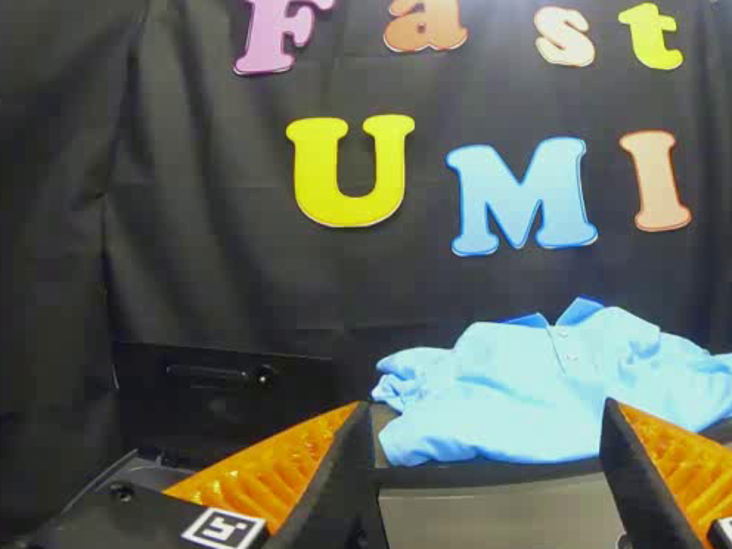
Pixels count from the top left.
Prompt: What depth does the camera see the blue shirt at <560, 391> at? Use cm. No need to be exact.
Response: 37

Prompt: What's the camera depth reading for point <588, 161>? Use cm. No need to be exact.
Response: 106

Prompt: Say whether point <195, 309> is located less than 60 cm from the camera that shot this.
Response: no

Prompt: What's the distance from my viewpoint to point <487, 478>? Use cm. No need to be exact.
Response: 31

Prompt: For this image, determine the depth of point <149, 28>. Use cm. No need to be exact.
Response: 115

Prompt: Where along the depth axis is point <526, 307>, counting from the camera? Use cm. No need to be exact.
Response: 111

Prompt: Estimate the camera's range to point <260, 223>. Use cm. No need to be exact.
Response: 120

